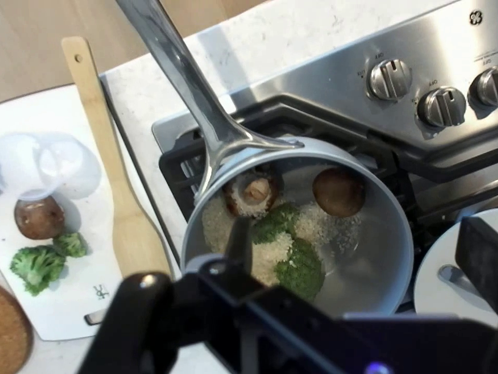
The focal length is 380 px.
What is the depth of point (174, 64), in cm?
26.9
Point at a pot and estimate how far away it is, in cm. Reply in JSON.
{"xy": [375, 259], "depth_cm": 40.6}
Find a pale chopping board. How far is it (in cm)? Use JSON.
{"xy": [95, 224], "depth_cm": 46.5}
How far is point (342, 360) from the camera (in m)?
0.072
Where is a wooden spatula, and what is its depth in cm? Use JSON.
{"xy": [103, 151], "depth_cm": 43.4}
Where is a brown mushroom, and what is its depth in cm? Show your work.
Location: (41, 218)
Edges: (37, 200), (42, 239)
Apparent size = sqrt((42 - 37)**2 + (239 - 200)**2) = 39 px
Real size ~ 4.3 cm
Depth = focal length * real size / apparent size = 380 * 4.3 / 39 = 41.9 cm
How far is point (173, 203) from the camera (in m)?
0.474
